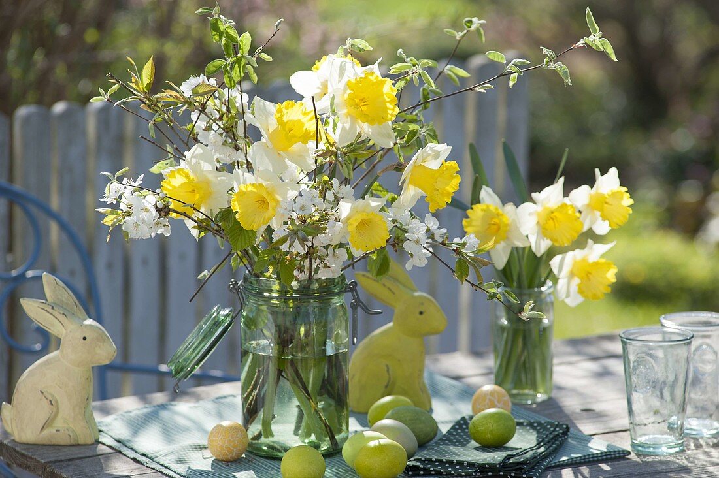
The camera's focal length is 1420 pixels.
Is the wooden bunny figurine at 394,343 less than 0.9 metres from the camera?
nope
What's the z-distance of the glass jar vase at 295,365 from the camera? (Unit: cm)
145.3 centimetres
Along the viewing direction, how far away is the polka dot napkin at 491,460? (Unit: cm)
146.4 centimetres
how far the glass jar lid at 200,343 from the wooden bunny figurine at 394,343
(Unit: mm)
241 millimetres
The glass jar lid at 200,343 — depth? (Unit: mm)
1514 millimetres
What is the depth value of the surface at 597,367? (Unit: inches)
73.4 inches
